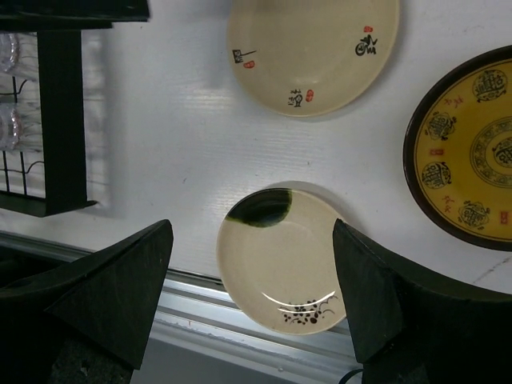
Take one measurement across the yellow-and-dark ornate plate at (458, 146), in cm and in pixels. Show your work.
True size ≈ 13.2 cm
Edge pixels: (457, 67), (457, 237)
Size in pixels = 237 - 67 = 170 px
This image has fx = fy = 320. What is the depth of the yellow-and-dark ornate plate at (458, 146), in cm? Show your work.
Distance = focal length * true size / size in pixels = 320 * 13.2 / 170 = 24.8 cm
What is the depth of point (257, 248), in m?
0.334
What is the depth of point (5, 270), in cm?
45.1
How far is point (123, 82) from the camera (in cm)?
37.5
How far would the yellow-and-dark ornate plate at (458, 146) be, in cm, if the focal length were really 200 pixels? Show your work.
Distance = focal length * true size / size in pixels = 200 * 13.2 / 170 = 15.5 cm
